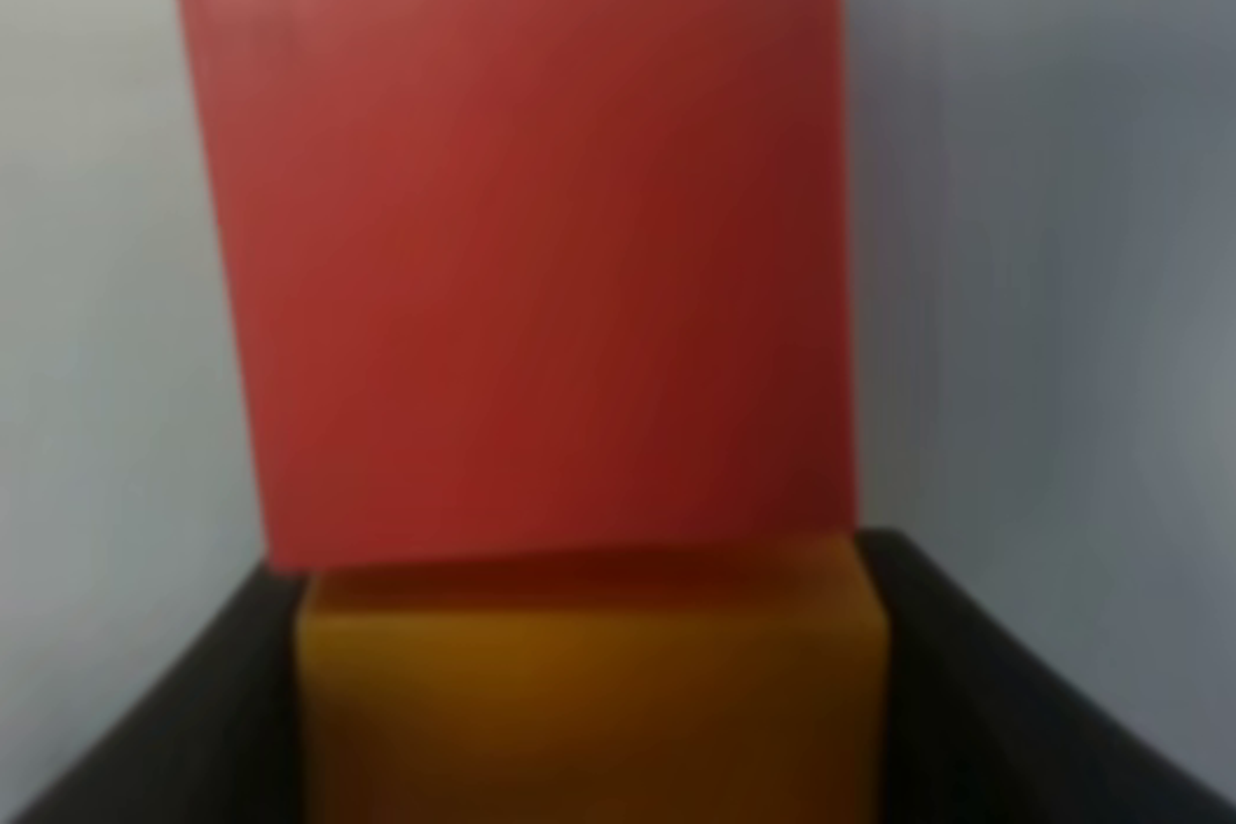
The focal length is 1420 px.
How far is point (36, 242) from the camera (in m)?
0.128
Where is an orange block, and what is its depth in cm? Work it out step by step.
Location: (640, 684)
Edge pixels: (300, 681), (883, 681)
Span in pixels = 883 - 300 = 583 px
Real span ~ 4.1 cm
Depth = focal length * real span / span in pixels = 1420 * 4.1 / 583 = 10.0 cm
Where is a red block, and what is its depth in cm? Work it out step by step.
Location: (530, 174)
Edge pixels: (228, 270), (844, 217)
Span in pixels = sqrt((844 - 228)**2 + (270 - 217)**2) = 618 px
Real span ~ 4.0 cm
Depth = focal length * real span / span in pixels = 1420 * 4.0 / 618 = 9.2 cm
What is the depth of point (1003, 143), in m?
0.130
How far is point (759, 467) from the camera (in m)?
0.095
